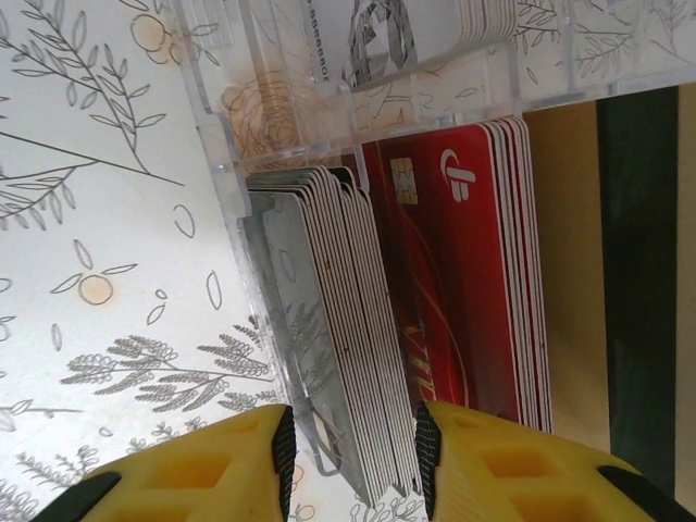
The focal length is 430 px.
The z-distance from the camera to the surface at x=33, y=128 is 11.6 cm.
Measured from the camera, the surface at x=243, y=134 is 13.4 cm away.
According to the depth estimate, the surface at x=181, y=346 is 14.2 cm from the camera.
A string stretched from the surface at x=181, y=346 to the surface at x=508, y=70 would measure 15.4 cm.
